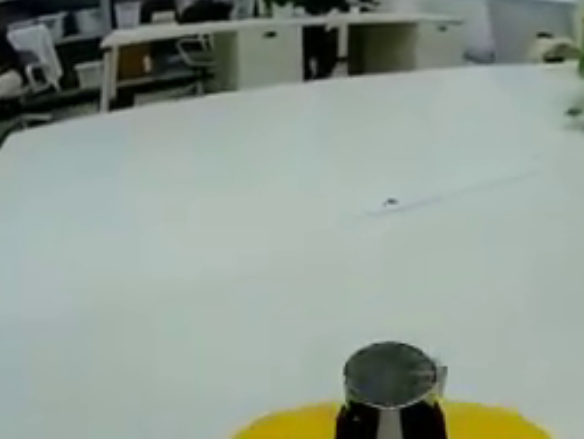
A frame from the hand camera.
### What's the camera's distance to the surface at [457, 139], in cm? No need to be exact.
Roughly 63 centimeters from the viewpoint.

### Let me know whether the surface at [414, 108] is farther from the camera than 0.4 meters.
Yes

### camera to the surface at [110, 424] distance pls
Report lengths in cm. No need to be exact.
Somewhere near 24 centimeters.

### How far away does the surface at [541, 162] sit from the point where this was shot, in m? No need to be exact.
About 0.54 meters from the camera.

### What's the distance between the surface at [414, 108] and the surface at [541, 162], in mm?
Just about 291 millimeters.

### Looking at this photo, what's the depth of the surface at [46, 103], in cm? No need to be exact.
Its depth is about 377 centimeters.

